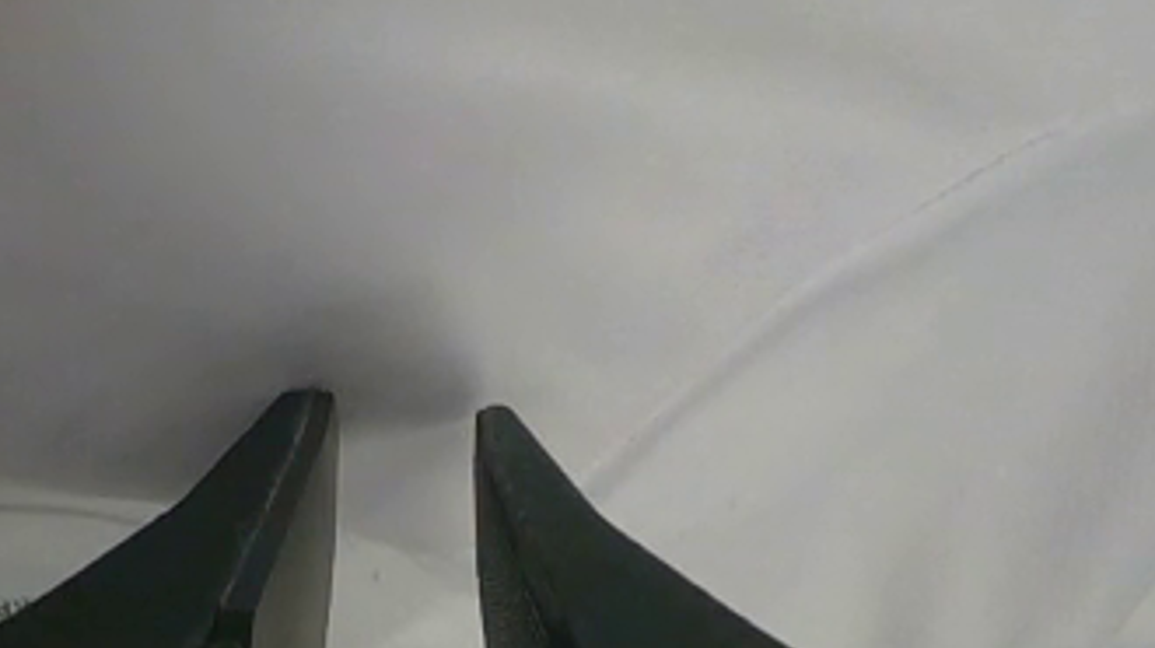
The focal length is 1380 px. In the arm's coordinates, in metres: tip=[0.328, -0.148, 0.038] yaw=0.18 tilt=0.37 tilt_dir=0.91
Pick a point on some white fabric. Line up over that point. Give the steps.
White fabric: at (904, 36)
Where the gripper would land: (349, 316)
Offset right in the image ≈ 0.066 m
Offset up in the image ≈ 0.030 m
Image right, in the arm's axes = (cos(yaw), sin(yaw)) = (cos(0.18), sin(0.18)) = (0.984, 0.179)
Image up, in the arm's axes = (-sin(yaw), cos(yaw)) = (-0.179, 0.984)
Move = offset right × image right + offset up × image up = 0.066 × (0.984, 0.179) + 0.030 × (-0.179, 0.984) = (0.060, 0.041) m
Target = tip + move = (0.328, -0.148) + (0.060, 0.041) = (0.388, -0.107) m
Length of the move = √(0.060² + 0.041²) = 0.073 m
Already lined up (within 0.02 m)? 0.073 ≥ 0.02, so no
